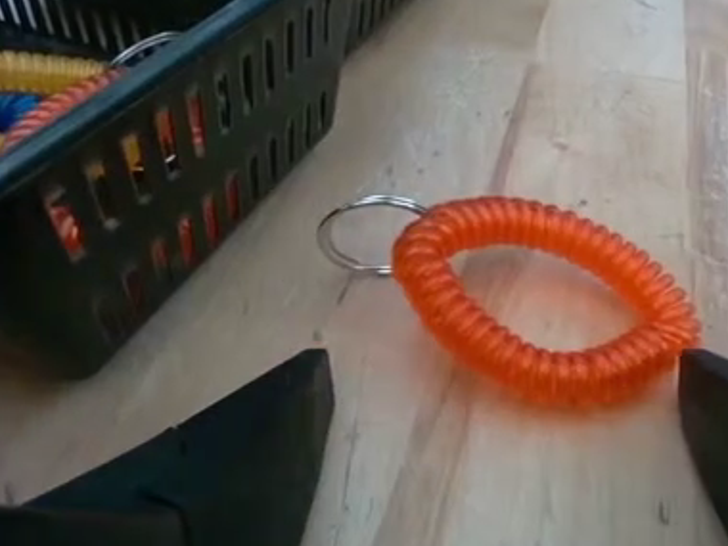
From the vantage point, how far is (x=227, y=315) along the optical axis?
130 mm

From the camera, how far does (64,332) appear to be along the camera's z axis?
0.108 m

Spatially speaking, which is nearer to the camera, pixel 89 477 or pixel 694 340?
pixel 89 477

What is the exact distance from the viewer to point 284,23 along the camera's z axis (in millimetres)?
119

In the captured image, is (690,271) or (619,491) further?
(690,271)

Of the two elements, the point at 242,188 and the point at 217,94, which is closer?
the point at 217,94

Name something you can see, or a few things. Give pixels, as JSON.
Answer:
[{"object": "black mesh tray", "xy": [190, 182]}, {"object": "metal ring", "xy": [328, 236]}]

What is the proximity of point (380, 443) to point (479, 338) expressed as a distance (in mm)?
25

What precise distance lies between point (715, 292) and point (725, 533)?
51mm

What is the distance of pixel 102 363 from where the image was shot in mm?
120

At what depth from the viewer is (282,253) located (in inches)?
5.54

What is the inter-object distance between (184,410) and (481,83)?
122 millimetres

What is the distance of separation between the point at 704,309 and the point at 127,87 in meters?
0.112

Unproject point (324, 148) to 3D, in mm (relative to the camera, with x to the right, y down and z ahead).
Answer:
(-10, -33, 164)

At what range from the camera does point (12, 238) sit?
3.47 inches

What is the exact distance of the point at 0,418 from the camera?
0.392 feet

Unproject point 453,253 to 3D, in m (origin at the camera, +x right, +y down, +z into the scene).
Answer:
(0.018, -0.004, 0.122)

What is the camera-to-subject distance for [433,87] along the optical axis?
18.0 cm
